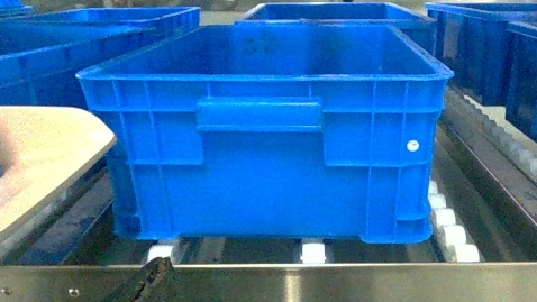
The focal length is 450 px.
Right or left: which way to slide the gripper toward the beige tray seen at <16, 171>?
left
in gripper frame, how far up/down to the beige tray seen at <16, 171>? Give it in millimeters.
103 millimeters down
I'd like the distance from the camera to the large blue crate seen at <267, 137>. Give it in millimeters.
391 millimeters
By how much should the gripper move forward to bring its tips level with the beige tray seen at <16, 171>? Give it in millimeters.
220 millimeters
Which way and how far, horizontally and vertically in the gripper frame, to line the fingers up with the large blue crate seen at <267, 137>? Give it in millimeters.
54 millimeters left, 100 millimeters down
